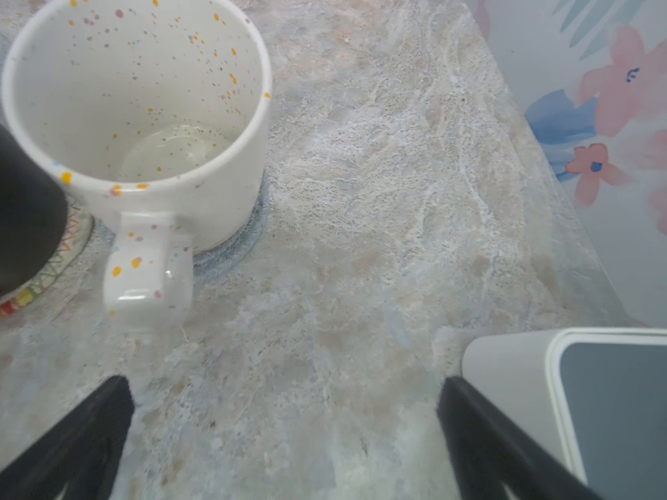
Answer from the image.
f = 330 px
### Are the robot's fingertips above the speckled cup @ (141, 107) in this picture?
No

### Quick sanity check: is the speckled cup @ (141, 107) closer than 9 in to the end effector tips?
Yes

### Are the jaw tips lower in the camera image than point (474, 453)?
No

